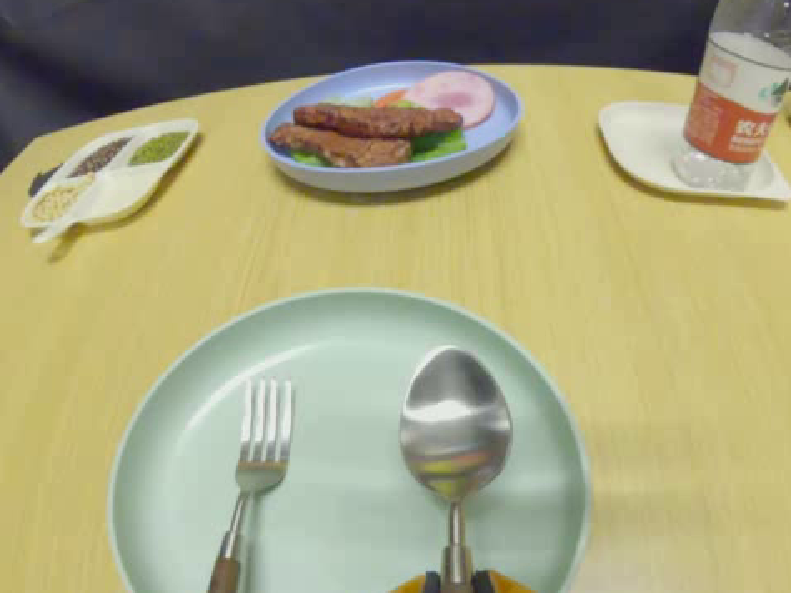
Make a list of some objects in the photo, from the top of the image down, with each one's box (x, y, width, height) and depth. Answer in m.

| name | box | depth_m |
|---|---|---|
| blue oval plate | [261, 60, 262, 133] | 0.396 |
| brown grilled meat | [293, 105, 170, 35] | 0.360 |
| white divided sauce dish | [20, 118, 180, 125] | 0.365 |
| brown grilled meat | [270, 123, 141, 45] | 0.350 |

